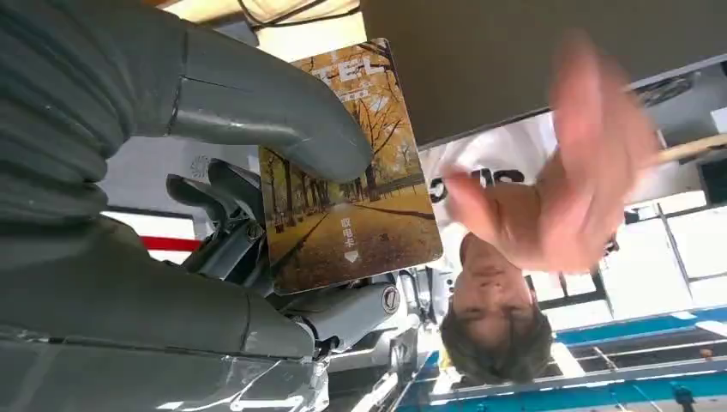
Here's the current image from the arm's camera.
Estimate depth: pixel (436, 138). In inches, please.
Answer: Approximately 10.4 in.
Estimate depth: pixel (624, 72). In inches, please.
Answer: Approximately 9.1 in.
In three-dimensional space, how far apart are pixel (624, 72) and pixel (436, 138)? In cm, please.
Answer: 12.3 cm
